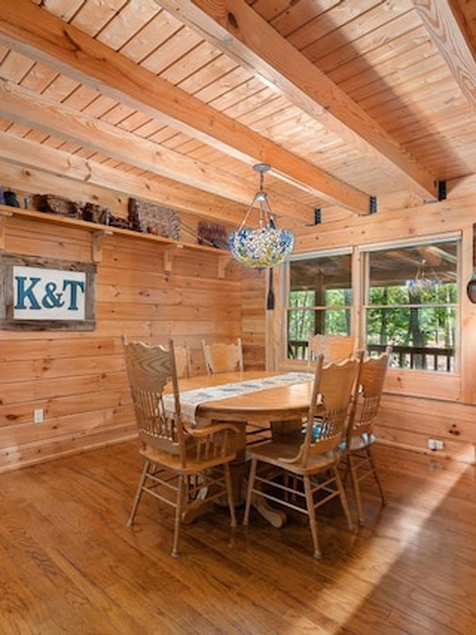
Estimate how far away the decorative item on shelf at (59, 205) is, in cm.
345.9
